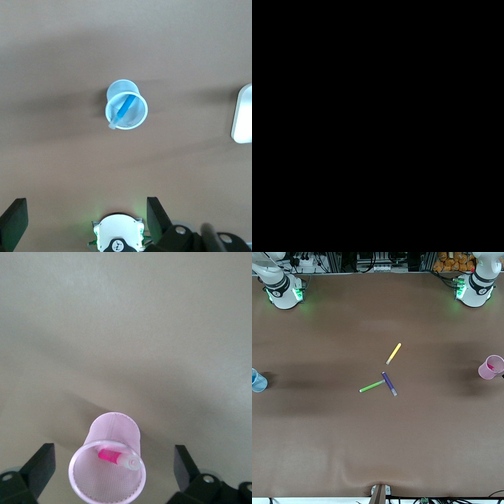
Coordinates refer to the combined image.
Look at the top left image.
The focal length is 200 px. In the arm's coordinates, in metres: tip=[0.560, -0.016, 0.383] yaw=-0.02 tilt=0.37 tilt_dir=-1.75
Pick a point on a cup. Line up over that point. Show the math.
Cup: at (141, 105)
Going straight down, the gripper lands at: (103, 79)
Offset right in the image ≈ 0.090 m
Offset up in the image ≈ -0.043 m
Image right, in the arm's axes = (cos(yaw), sin(yaw)) = (cos(-0.02), sin(-0.02)) = (1.000, -0.020)
Image up, in the arm's axes = (-sin(yaw), cos(yaw)) = (0.020, 1.000)
Move = offset right * image right + offset up * image up = 0.090 * (1.000, -0.020) + (-0.043) * (0.020, 1.000) = (0.089, -0.045) m
Goal = tip + move = (0.560, -0.016) + (0.089, -0.045) = (0.649, -0.061) m
Distance to move = sqrt(0.089^2 + (-0.045)^2) = 0.100 m
Lined up before moving (within 0.02 m)? 0.100 >= 0.02, so no
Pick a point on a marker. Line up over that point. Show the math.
Marker: at (125, 107)
Going straight down, the gripper lands at: (103, 79)
Offset right in the image ≈ 0.054 m
Offset up in the image ≈ -0.050 m
Image right, in the arm's axes = (cos(yaw), sin(yaw)) = (cos(-0.02), sin(-0.02)) = (1.000, -0.020)
Image up, in the arm's axes = (-sin(yaw), cos(yaw)) = (0.020, 1.000)
Move = offset right * image right + offset up * image up = 0.054 * (1.000, -0.020) + (-0.050) * (0.020, 1.000) = (0.053, -0.051) m
Goal = tip + move = (0.560, -0.016) + (0.053, -0.051) = (0.613, -0.067) m
Distance to move = sqrt(0.053^2 + (-0.051)^2) = 0.074 m
Lined up before moving (within 0.02 m)? 0.074 >= 0.02, so no
